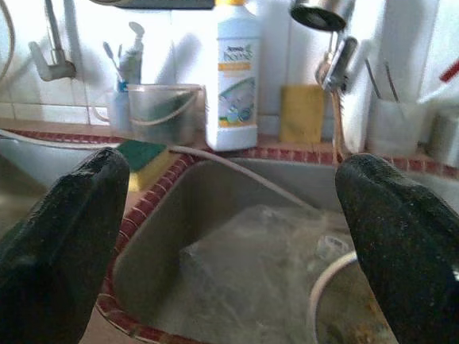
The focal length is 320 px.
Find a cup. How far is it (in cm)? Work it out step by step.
Location: (396, 121)
Endpoints: (392, 156), (399, 103)
Size in the image = √((399 - 392)² + (156 - 103)²) = 53 px
Actual size ≈ 7.5 cm
Depth = focal length · actual size / size in the image = 320 · 7.5 / 53 = 45.3 cm
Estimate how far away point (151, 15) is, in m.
0.540
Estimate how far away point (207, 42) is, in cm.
45.3
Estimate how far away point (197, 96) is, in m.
0.479
